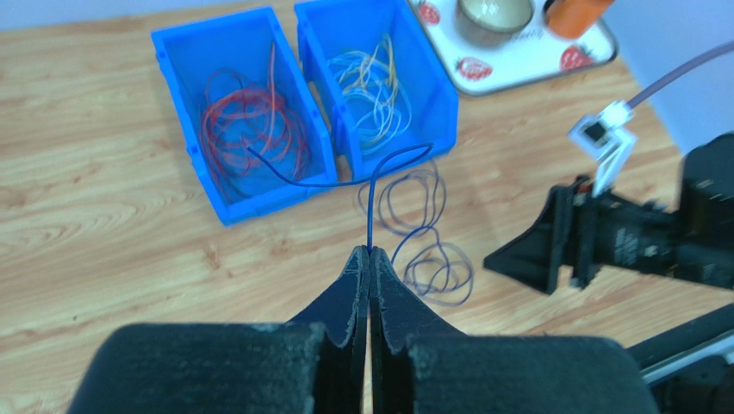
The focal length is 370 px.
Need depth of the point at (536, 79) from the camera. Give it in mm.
641
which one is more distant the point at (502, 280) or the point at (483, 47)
point at (483, 47)
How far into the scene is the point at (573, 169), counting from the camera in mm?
599
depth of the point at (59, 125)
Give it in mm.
506
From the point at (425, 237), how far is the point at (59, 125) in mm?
530
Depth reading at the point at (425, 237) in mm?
526
